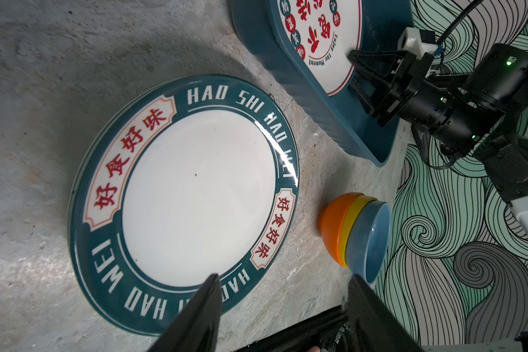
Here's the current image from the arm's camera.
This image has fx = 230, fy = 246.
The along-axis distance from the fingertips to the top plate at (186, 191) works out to 0.102 meters.
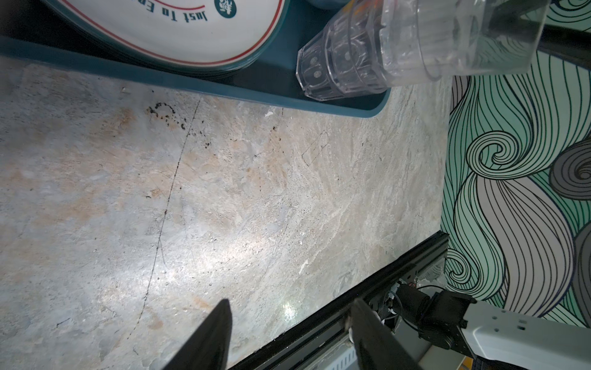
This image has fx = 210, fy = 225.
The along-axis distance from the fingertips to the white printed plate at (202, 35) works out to 0.141 meters.
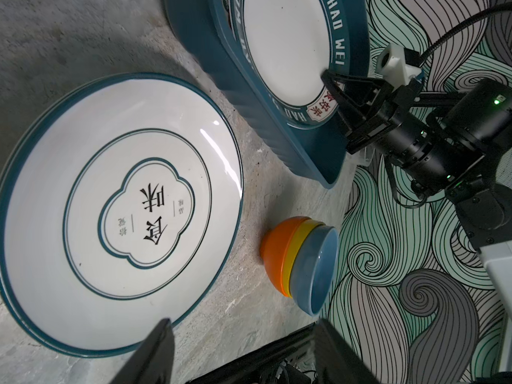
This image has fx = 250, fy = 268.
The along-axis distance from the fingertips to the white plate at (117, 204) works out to 0.102 meters.
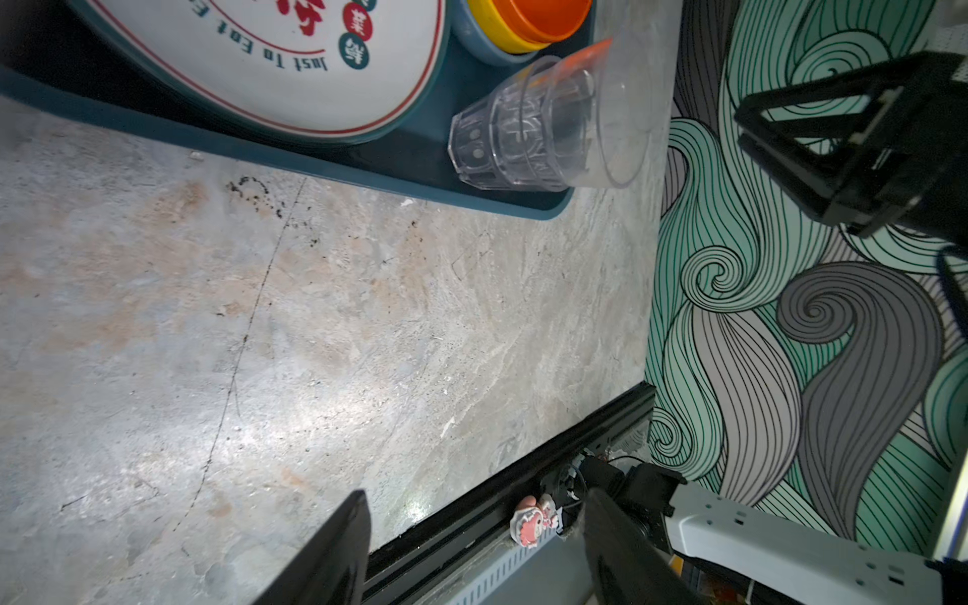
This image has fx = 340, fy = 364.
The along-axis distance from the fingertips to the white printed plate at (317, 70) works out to 0.172 meters.
